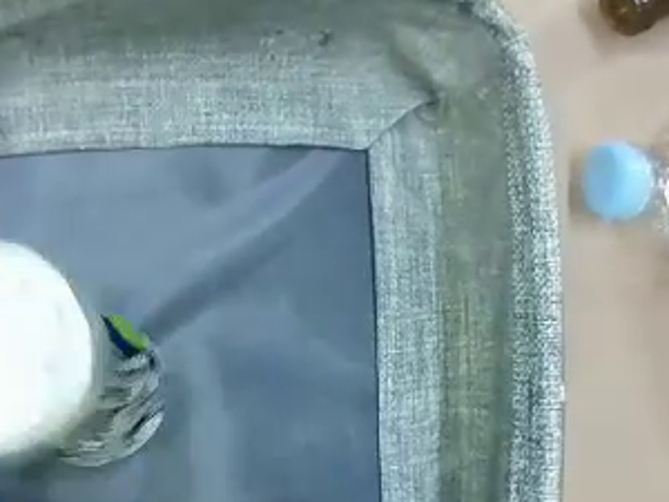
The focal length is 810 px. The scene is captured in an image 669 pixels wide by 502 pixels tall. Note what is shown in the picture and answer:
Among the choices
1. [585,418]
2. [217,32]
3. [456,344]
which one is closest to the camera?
[217,32]

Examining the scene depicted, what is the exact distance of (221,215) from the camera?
0.978ft

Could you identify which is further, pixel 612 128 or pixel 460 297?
pixel 612 128

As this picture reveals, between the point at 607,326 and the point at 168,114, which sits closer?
the point at 168,114

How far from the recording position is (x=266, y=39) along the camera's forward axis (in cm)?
29.2

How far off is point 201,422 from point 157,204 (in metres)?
0.084

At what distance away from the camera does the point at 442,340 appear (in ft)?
1.035

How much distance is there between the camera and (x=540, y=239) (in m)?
0.253

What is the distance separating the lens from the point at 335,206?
31.1cm

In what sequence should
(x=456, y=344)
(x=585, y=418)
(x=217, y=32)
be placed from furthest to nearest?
(x=585, y=418), (x=456, y=344), (x=217, y=32)

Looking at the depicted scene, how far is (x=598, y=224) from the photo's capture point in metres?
0.361

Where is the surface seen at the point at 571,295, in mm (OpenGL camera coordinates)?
(108, -18, -354)

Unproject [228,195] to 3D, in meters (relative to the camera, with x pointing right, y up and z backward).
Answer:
(-0.039, 0.021, -0.299)

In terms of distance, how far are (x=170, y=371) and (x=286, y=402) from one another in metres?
0.046

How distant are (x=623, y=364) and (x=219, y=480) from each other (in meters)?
0.197

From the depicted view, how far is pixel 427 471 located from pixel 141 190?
158 mm

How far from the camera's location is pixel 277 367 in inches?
11.88

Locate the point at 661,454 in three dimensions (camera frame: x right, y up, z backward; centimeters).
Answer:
(16.5, -9.4, -36.8)

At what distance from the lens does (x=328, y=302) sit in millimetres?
309

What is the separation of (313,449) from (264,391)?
3.0 centimetres

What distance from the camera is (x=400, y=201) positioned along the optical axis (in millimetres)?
315

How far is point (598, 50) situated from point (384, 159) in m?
0.136
